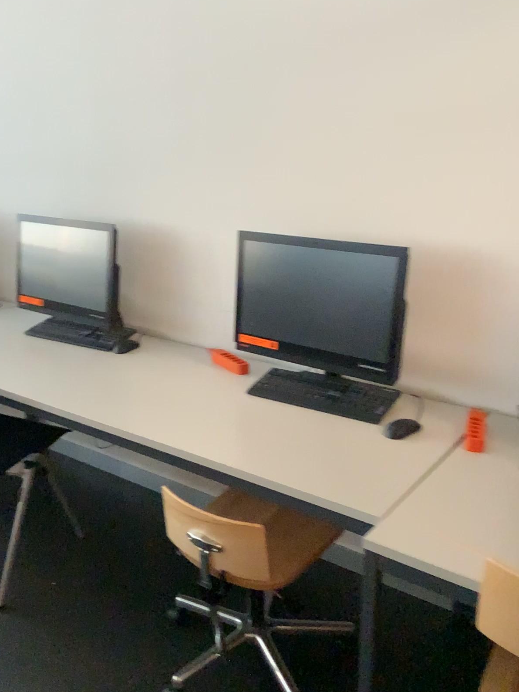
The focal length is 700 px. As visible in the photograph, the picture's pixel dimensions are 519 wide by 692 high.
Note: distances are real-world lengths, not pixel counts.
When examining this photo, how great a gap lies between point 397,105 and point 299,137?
13.4 inches

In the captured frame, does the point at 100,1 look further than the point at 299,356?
Yes

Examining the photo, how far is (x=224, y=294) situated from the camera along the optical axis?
254 centimetres

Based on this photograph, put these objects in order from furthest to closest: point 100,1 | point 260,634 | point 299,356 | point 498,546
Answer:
1. point 100,1
2. point 299,356
3. point 260,634
4. point 498,546

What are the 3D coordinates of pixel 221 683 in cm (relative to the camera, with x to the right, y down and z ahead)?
(-11, 98, 200)

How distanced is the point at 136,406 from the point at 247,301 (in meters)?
0.49

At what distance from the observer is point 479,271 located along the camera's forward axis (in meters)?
1.99

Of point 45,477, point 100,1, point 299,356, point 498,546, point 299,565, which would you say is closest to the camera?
point 498,546

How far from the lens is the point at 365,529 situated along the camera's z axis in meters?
1.52

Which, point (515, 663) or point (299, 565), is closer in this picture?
point (515, 663)

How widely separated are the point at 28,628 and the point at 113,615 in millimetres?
271

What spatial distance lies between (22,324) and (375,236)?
162 cm

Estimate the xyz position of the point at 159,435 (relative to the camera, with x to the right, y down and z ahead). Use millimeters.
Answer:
(-276, 246, 1905)

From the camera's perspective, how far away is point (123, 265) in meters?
2.82

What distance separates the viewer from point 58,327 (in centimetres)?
284

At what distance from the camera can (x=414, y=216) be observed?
206cm

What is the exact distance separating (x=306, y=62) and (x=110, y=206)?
40.6 inches

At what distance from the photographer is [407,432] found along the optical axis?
1.94 metres

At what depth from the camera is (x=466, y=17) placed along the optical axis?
1831mm

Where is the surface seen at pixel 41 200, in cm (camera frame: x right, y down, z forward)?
(-95, -64, 303)

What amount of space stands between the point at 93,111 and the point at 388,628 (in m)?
2.15

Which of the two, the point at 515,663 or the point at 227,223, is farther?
the point at 227,223

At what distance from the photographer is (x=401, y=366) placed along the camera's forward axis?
7.28 ft
